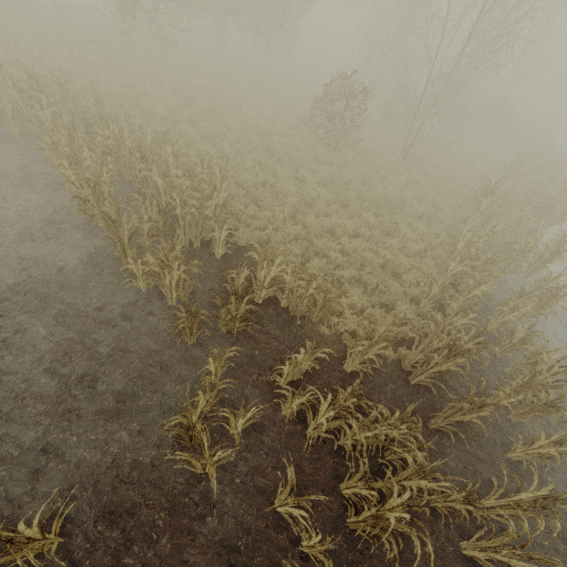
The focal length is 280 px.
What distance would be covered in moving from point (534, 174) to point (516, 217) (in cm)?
679

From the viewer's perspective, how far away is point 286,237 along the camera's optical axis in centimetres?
848

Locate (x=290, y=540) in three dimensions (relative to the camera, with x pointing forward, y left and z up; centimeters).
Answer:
(445, -10, -404)

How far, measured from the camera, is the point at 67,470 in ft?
14.4

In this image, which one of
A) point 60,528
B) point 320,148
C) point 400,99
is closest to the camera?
point 60,528

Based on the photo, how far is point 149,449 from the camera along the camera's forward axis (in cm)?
480

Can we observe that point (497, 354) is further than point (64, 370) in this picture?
Yes

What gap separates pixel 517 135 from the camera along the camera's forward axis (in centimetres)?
2164

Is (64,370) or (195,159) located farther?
(195,159)

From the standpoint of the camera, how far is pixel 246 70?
18453 millimetres

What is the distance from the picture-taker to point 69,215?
7.80m

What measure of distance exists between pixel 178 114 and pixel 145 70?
250 inches

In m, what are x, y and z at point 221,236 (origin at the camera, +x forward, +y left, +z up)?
(7.38, 1.60, 1.21)

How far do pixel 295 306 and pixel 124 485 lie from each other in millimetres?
4556

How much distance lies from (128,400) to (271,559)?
3.47m

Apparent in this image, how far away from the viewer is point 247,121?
14.0m

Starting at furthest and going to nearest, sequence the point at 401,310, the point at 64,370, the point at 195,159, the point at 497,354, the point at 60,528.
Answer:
1. the point at 195,159
2. the point at 497,354
3. the point at 401,310
4. the point at 64,370
5. the point at 60,528

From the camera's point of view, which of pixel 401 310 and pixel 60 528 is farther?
pixel 401 310

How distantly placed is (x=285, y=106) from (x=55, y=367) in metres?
16.1

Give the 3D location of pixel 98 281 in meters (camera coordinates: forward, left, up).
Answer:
(6.69, 4.36, 0.05)

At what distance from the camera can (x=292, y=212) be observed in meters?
9.94

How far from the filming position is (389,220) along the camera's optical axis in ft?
33.1

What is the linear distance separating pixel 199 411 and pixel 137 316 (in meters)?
2.90
